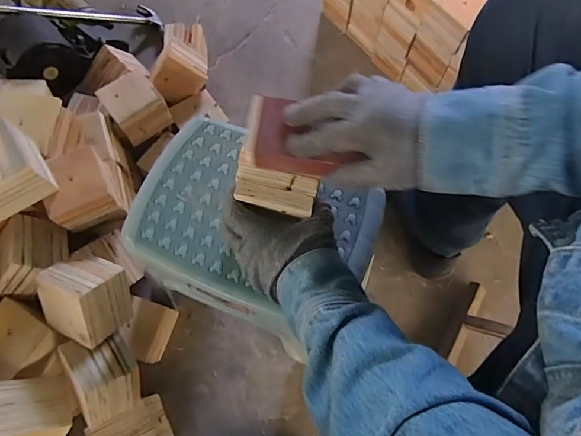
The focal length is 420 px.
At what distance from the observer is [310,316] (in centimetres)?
36.1

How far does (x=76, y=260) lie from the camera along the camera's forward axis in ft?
2.08

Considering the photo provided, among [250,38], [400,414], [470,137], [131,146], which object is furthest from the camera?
[250,38]

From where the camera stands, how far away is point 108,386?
22.84 inches

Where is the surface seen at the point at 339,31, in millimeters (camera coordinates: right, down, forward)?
(121, -465, 1037)

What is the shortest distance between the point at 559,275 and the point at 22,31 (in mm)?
940

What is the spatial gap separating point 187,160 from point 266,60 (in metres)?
0.59

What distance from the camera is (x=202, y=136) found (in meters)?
0.57

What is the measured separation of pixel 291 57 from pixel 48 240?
0.70 meters

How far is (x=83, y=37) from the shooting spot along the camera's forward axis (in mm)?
882

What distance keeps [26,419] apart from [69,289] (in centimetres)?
18.6

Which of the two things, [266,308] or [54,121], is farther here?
[54,121]

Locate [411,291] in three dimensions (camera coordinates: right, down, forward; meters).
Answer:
(0.236, 0.142, 0.807)

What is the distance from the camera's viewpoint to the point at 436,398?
27.5cm

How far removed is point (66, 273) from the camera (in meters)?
0.60

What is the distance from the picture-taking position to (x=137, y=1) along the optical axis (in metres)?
1.06

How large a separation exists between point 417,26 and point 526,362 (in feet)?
2.39

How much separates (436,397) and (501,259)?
0.65 m

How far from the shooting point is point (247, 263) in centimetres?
44.1

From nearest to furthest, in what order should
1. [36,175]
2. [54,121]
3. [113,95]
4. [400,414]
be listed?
[400,414], [36,175], [54,121], [113,95]

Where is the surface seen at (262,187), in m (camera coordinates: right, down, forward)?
(-0.030, -0.033, 0.447)

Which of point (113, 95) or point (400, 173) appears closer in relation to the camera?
point (400, 173)

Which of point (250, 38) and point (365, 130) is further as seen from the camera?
point (250, 38)
